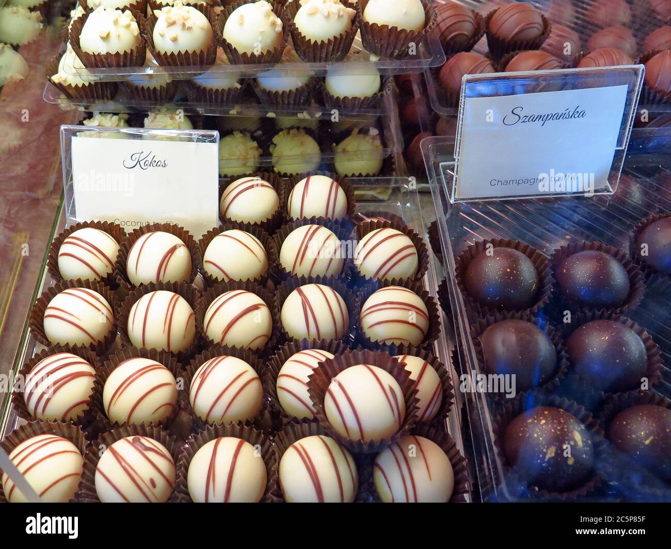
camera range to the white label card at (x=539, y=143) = 37.7 cm
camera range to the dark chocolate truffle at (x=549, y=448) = 30.8 cm
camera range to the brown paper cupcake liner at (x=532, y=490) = 30.9 cm
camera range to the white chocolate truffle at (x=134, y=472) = 30.8 cm
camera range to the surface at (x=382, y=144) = 48.2 cm
